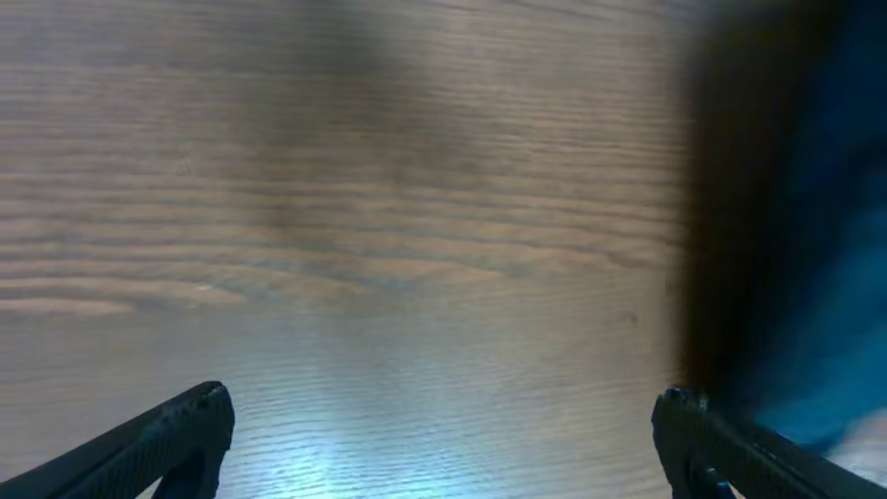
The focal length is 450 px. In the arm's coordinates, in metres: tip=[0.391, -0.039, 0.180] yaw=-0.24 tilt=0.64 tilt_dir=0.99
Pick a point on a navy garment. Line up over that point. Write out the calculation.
Navy garment: pixel (811, 387)
Where the gripper would land: (370, 346)
Error right in the picture ≈ 0.273 m
Error up in the picture ≈ -0.024 m
Picture right, in the arm's axes = (cos(yaw), sin(yaw)) = (cos(-0.24), sin(-0.24)) = (0.971, -0.238)
Picture up, in the arm's axes = (-sin(yaw), cos(yaw)) = (0.238, 0.971)
Move = error right × picture right + error up × picture up = 0.273 × (0.971, -0.238) + (-0.024) × (0.238, 0.971) = (0.259, -0.088) m
Target = tip + move = (0.391, -0.039) + (0.259, -0.088) = (0.650, -0.127) m
Distance to move = √(0.259² + (-0.088)²) = 0.274 m
Lined up already (within 0.02 m)? 0.274 ≥ 0.02, so no
